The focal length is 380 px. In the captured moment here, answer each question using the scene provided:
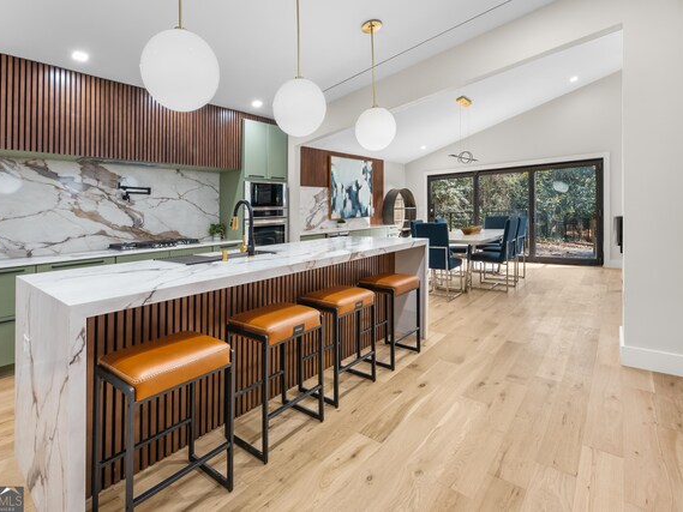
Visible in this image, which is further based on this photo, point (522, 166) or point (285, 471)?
point (522, 166)

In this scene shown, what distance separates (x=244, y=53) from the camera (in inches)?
134

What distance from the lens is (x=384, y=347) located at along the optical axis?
3.24 meters

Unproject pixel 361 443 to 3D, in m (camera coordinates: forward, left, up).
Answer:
(1.89, -0.10, -0.93)

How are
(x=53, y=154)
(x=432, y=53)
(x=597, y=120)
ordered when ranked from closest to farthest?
1. (x=53, y=154)
2. (x=432, y=53)
3. (x=597, y=120)

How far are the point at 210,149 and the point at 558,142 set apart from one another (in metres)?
6.95

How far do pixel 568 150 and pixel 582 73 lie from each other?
1.53m

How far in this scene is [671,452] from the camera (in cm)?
182

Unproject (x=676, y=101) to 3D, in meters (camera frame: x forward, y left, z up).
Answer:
(2.60, -2.24, 1.03)

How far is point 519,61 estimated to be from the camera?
3387 millimetres

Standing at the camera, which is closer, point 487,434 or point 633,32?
point 487,434

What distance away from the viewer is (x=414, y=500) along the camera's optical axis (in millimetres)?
1514

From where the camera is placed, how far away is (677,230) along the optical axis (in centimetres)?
262

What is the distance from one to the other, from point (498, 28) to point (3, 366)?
494 centimetres

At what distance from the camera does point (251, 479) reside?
163cm

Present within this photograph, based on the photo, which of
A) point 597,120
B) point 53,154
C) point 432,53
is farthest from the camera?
point 597,120

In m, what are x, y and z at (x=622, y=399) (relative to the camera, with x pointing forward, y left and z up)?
(2.33, -1.69, -0.87)

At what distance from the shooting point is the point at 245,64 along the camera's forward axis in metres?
3.56

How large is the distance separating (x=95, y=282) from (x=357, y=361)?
5.17 feet

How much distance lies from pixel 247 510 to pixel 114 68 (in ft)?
11.6

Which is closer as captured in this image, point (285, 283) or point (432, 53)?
point (285, 283)

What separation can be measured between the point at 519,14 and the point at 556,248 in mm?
5911

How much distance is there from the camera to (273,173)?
4.88m
